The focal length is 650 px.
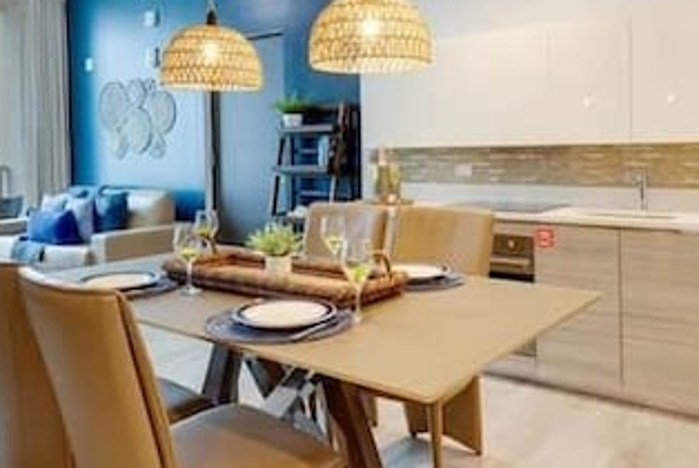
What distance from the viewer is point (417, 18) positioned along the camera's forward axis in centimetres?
189

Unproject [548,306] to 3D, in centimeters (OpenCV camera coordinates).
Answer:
(55, 19, 182)

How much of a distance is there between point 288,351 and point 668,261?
7.26ft

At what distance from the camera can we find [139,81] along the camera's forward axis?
615cm

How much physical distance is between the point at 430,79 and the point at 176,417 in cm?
263

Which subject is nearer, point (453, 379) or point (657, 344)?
point (453, 379)

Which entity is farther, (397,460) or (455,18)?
(455,18)

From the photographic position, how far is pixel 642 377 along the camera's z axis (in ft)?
10.4

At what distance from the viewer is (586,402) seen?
3315 millimetres

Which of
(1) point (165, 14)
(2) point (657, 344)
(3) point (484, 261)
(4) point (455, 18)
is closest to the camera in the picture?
(3) point (484, 261)

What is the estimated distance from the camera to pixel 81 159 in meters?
6.89

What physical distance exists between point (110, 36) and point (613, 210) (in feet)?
16.6

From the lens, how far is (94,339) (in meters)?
1.30

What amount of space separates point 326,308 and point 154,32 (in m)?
4.95

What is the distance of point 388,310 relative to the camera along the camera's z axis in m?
1.85

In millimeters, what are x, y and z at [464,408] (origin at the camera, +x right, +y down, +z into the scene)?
(466, 695, 2757)

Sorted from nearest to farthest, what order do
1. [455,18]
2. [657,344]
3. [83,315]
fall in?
1. [83,315]
2. [657,344]
3. [455,18]

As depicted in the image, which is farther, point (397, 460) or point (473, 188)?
point (473, 188)

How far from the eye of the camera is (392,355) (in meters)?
1.46

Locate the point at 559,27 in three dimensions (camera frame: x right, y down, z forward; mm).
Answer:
(1164, -1147, 3503)

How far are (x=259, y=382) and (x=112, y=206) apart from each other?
11.9 ft

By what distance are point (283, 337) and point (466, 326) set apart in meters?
0.45

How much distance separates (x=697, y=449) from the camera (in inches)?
111
